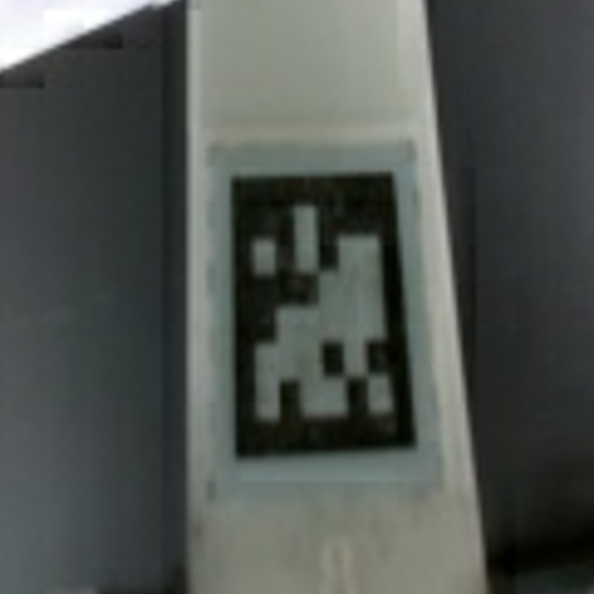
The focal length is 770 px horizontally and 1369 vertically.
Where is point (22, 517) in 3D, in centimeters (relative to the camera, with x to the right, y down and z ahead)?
(-14.4, 6.5, 40.9)

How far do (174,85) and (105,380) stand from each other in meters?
0.115

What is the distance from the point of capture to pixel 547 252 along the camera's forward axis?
0.339 meters

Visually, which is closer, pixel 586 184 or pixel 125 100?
pixel 125 100

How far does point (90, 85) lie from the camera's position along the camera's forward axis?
264 mm

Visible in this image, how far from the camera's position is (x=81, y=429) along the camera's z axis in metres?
0.372

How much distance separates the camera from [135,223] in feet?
0.990

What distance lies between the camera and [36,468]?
385mm

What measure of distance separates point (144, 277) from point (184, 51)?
0.076m

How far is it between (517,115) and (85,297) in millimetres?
178

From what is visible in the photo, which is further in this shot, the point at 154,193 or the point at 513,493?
the point at 513,493

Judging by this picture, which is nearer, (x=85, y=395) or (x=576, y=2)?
(x=576, y=2)

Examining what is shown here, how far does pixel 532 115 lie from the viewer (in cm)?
29.4

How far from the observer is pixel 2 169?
279 mm

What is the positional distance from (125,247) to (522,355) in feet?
0.635

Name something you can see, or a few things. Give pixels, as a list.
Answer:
- held leg [326, 287]

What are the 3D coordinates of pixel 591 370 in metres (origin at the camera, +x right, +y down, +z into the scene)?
(0.147, 0.021, 0.392)

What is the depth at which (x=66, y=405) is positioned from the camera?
0.360 m
